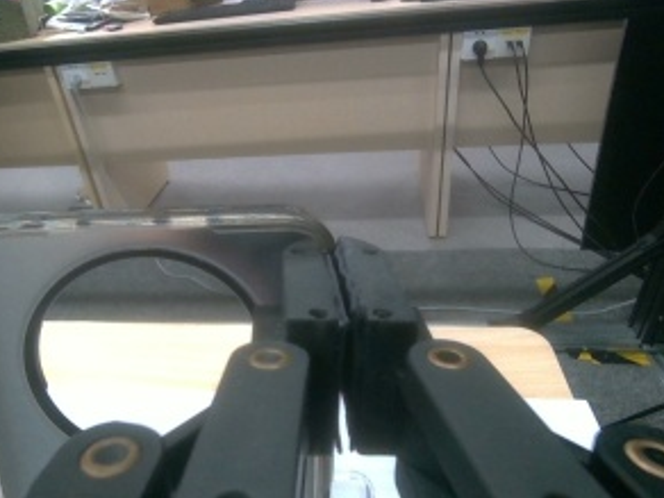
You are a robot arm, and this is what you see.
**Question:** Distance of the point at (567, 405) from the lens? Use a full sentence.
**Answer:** The z-distance from the camera to the point at (567, 405) is 13.9 inches.

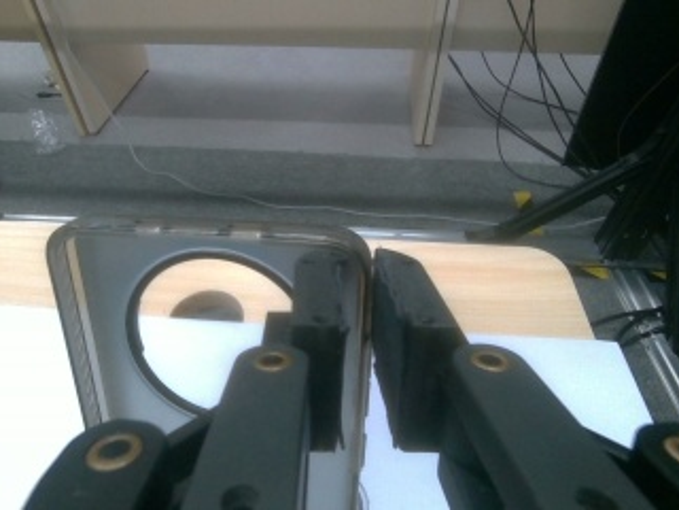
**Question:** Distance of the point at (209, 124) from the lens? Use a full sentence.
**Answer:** The z-distance from the camera to the point at (209, 124) is 66.1 inches.

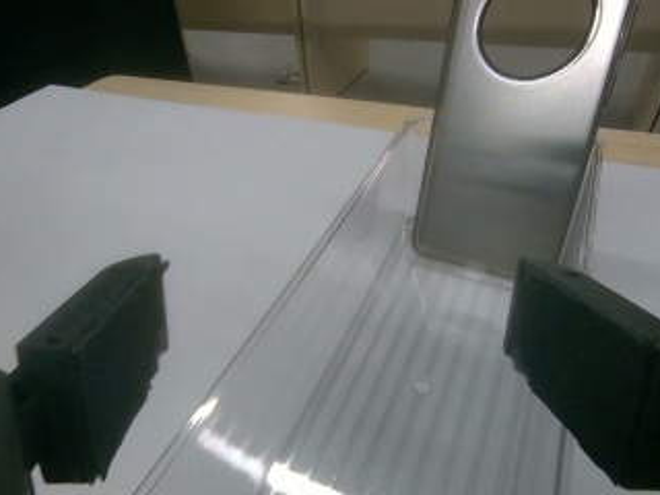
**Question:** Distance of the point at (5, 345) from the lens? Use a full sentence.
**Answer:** The z-distance from the camera to the point at (5, 345) is 9.9 inches.

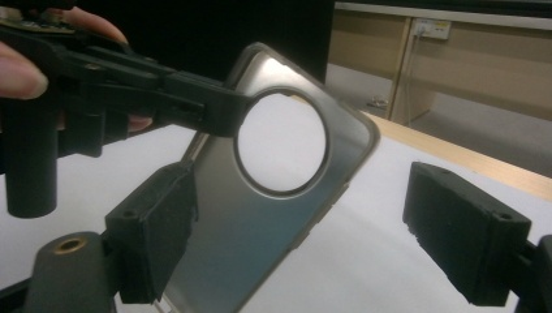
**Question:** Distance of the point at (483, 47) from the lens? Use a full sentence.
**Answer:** The z-distance from the camera to the point at (483, 47) is 51.2 inches.

